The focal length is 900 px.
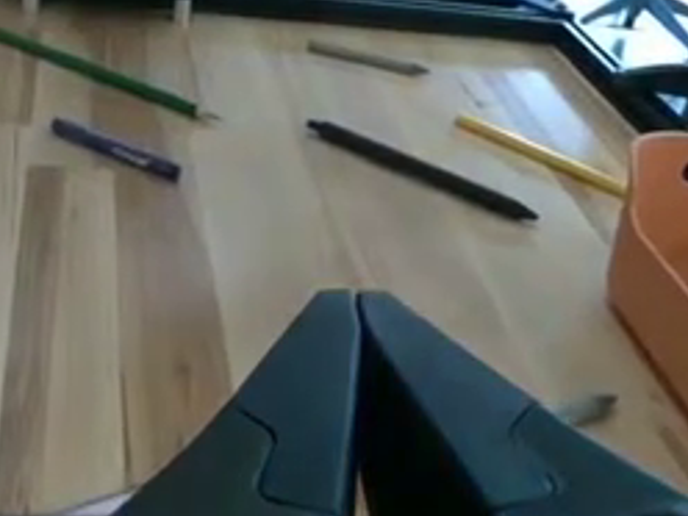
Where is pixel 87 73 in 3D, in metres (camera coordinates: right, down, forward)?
(-0.158, -0.114, 0.536)

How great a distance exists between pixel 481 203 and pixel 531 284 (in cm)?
6.9

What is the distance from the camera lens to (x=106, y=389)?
344 mm

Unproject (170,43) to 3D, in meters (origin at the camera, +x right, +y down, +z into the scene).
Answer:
(-0.119, -0.147, 0.598)

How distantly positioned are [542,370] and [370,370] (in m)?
0.34

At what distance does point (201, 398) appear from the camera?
35.2cm

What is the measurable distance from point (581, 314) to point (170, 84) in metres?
0.28

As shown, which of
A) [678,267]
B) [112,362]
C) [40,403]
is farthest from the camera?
[678,267]

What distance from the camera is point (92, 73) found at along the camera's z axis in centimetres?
53.5

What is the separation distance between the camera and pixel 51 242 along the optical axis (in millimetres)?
404

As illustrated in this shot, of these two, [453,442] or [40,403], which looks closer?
[453,442]

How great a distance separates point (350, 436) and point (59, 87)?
19.36 inches

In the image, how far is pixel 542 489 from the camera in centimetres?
6.4

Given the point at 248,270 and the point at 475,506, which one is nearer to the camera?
the point at 475,506

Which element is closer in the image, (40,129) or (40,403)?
(40,403)

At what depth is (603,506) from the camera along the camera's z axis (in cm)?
6.2

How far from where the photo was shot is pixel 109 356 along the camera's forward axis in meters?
0.36

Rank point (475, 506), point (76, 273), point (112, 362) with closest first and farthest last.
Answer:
point (475, 506)
point (112, 362)
point (76, 273)

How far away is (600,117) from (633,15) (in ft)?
9.74

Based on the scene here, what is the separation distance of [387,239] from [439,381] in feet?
1.26

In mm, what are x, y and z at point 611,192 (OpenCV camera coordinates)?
(161, -41, 556)

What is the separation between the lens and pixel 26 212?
0.42m

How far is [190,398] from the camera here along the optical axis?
0.35 metres
